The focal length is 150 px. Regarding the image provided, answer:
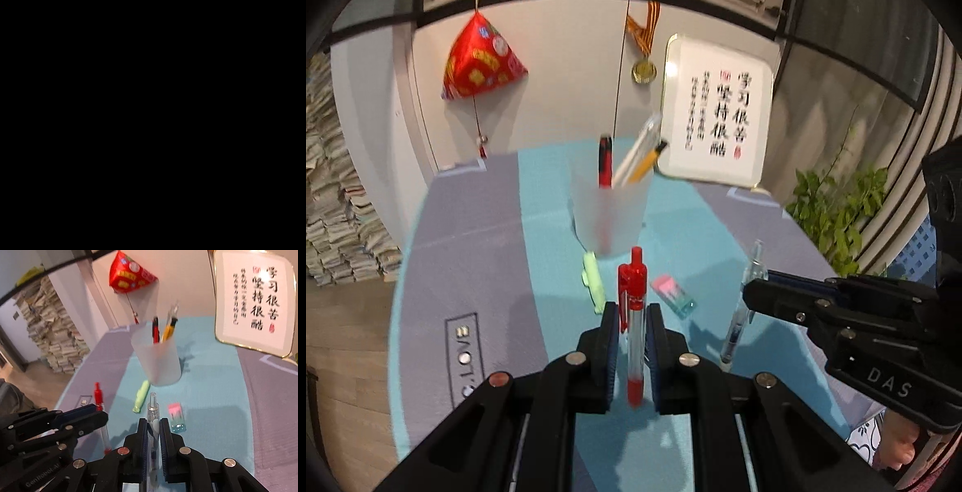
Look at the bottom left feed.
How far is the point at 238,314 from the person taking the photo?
0.860ft

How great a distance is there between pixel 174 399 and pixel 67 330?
1051 millimetres

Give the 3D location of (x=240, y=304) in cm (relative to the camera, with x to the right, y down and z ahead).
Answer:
(19.6, -15.1, 25.0)

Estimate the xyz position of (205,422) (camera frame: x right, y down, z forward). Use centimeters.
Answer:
(8.6, 7.6, 19.9)

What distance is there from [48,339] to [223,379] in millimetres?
1448

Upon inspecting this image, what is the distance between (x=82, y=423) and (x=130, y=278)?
0.53 m

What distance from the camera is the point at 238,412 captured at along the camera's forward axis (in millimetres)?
191

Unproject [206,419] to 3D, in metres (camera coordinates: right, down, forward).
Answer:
(0.088, 0.073, 0.202)

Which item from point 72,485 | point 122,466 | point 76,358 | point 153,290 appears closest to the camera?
point 72,485

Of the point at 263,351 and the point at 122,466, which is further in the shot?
the point at 263,351

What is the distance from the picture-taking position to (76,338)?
1011 mm

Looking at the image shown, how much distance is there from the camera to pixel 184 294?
0.57m

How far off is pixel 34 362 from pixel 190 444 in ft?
10.34

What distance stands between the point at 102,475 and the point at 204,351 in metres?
0.31

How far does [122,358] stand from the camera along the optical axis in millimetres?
378

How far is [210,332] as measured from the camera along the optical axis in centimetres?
35.2

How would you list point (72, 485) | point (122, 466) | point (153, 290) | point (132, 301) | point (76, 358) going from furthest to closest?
point (76, 358) → point (132, 301) → point (153, 290) → point (122, 466) → point (72, 485)

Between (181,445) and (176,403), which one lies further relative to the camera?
(176,403)

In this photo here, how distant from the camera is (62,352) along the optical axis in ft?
3.93

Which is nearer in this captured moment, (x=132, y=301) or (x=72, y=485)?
(x=72, y=485)

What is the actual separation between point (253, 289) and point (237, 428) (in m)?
0.28

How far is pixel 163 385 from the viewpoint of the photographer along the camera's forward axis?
0.27 meters

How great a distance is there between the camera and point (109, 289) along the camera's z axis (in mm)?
629
